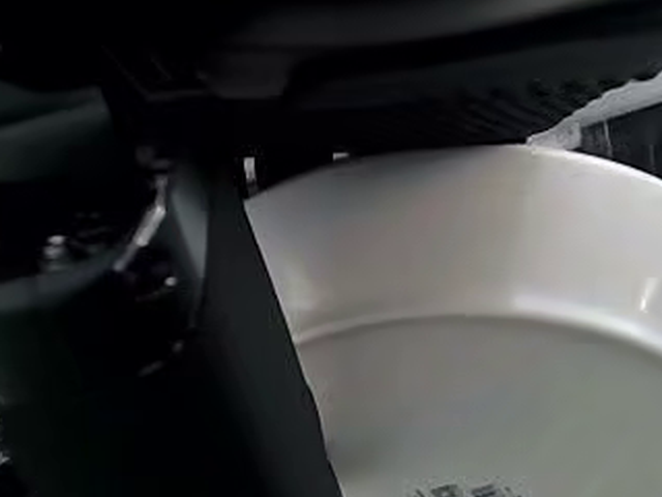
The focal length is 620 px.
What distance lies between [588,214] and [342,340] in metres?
0.046

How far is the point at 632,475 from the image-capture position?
0.396 ft

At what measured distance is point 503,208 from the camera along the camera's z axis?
0.103 meters

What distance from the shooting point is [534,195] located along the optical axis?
0.341 ft

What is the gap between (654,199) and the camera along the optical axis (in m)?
0.109

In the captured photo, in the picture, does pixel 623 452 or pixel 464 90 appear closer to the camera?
pixel 464 90

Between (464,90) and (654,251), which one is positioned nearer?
(464,90)

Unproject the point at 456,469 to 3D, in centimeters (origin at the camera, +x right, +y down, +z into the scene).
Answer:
(2.4, 4.3, 11.7)

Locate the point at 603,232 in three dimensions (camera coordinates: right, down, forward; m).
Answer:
(0.045, -0.002, 0.105)

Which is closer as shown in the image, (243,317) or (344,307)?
(243,317)

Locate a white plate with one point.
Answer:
(540, 415)

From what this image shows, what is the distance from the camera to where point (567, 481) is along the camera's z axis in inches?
4.79

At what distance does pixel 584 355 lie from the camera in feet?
0.342

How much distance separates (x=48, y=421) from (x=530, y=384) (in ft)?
0.262

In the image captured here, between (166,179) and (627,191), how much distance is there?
0.271ft

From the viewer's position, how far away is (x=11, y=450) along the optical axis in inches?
2.52

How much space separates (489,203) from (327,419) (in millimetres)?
45

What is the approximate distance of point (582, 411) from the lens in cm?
11.1
